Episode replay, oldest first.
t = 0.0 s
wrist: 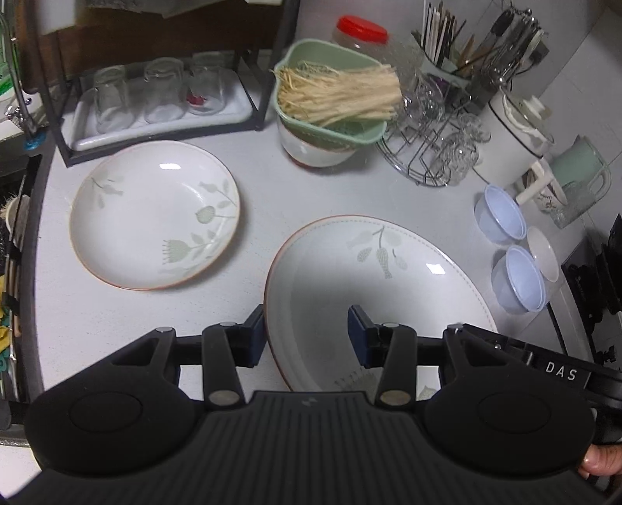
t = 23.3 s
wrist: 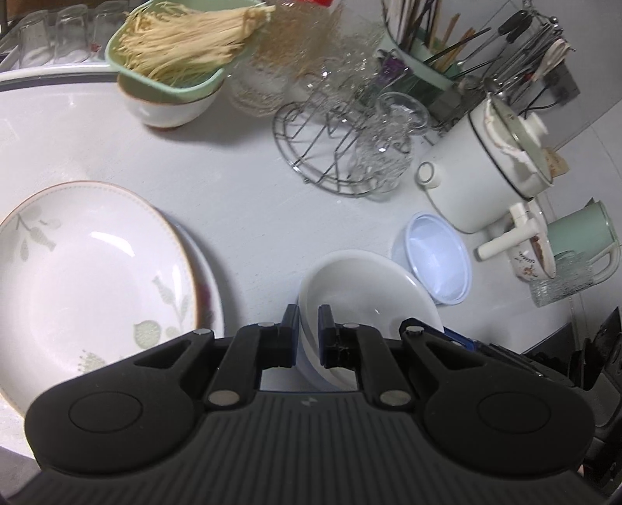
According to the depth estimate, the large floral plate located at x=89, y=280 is 7.2 inches from the camera.
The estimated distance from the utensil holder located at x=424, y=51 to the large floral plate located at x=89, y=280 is 20.3 inches.
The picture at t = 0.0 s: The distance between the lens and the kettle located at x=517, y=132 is 16.8 inches.
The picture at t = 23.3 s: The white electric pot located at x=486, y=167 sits 13.1 inches from the camera.
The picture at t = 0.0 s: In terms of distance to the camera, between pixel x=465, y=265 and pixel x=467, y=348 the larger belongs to pixel x=465, y=265.
